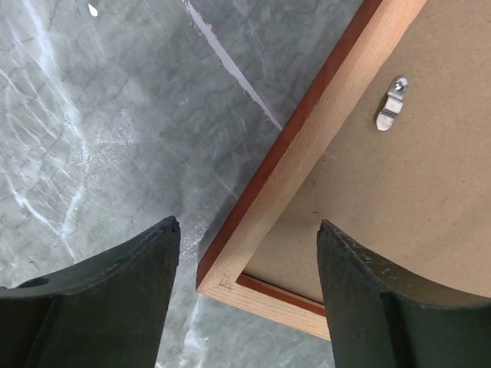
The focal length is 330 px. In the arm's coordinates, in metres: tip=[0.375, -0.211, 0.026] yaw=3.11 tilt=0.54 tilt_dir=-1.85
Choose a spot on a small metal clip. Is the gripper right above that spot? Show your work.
Small metal clip: pixel (399, 86)
Where the gripper would land: (247, 224)
Gap right in the image ≈ 0.063 m
Gap up in the image ≈ 0.060 m
Image right, in the arm's axes = (cos(yaw), sin(yaw)) = (cos(3.11), sin(3.11)) = (-1.000, 0.032)
Image up, in the arm's axes = (-sin(yaw), cos(yaw)) = (-0.032, -1.000)
Move = gap right × image right + gap up × image up = 0.063 × (-1.000, 0.032) + 0.060 × (-0.032, -1.000) = (-0.065, -0.058) m
Target = tip + move = (0.375, -0.211) + (-0.065, -0.058) = (0.310, -0.269) m
Distance to move = √((-0.065)² + (-0.058)²) = 0.087 m
Lined up (within 0.02 m)? 0.087 ≥ 0.02, so no
